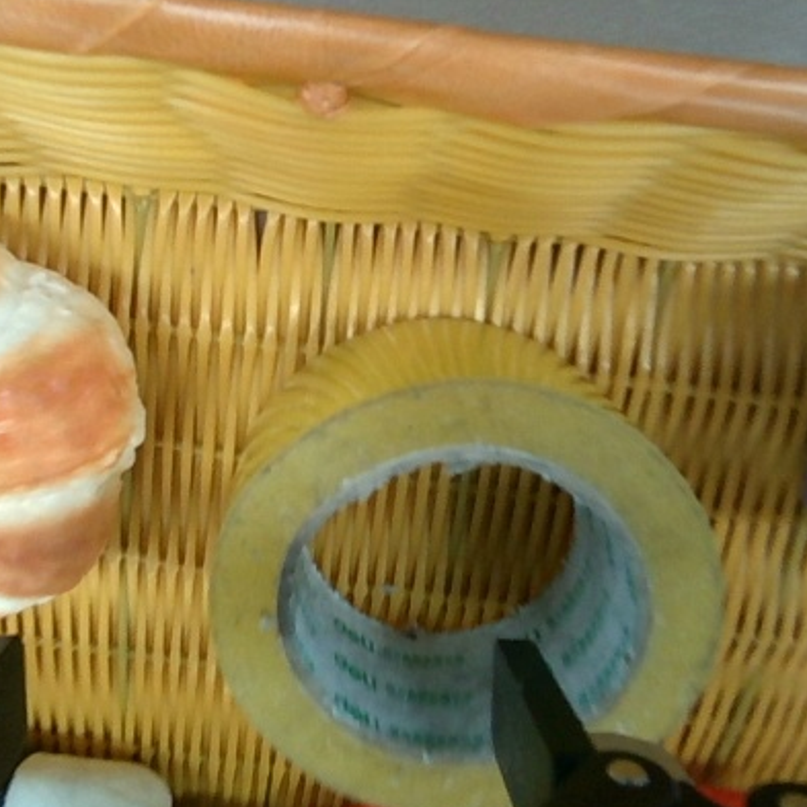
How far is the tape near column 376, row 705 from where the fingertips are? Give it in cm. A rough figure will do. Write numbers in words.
Five centimetres.

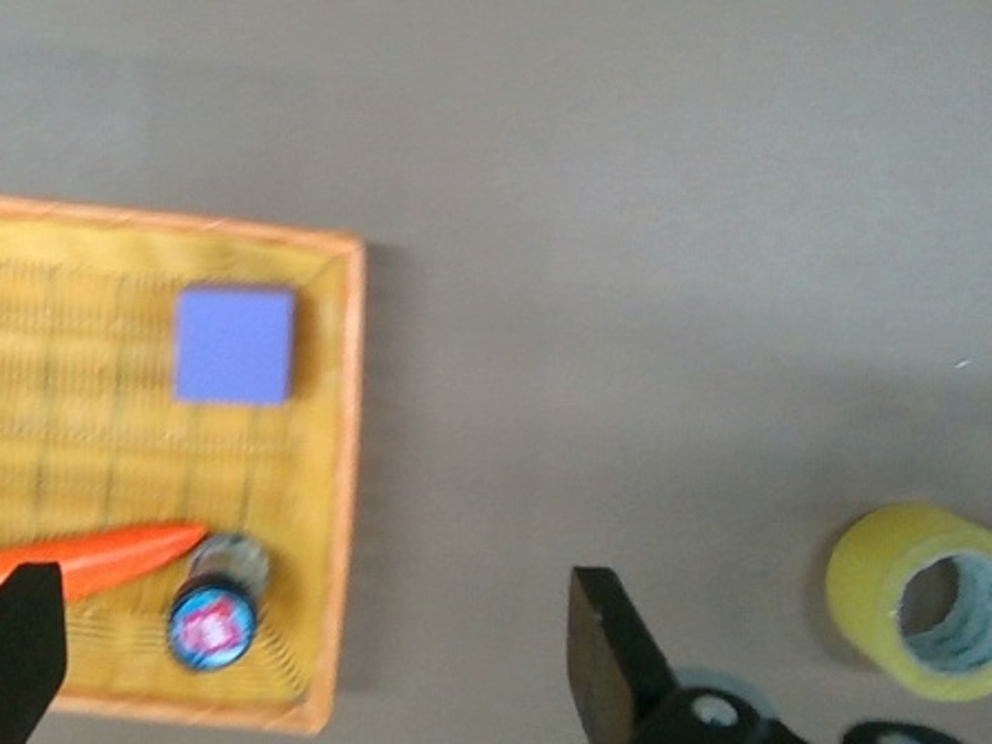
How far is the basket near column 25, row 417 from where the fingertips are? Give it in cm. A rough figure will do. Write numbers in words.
Forty-two centimetres.

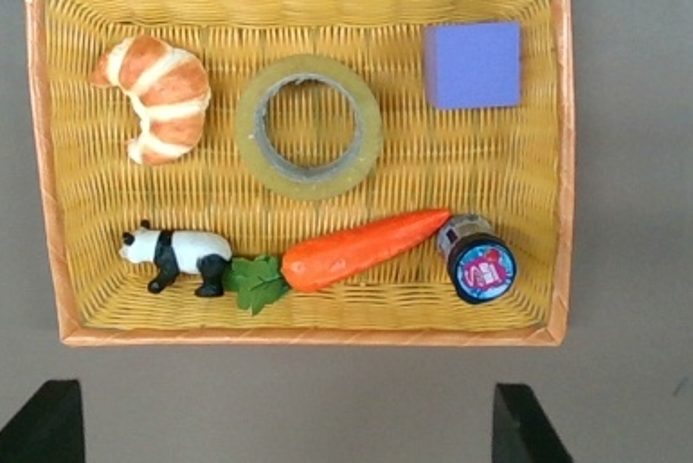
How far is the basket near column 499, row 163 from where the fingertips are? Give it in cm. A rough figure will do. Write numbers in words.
Forty-five centimetres.

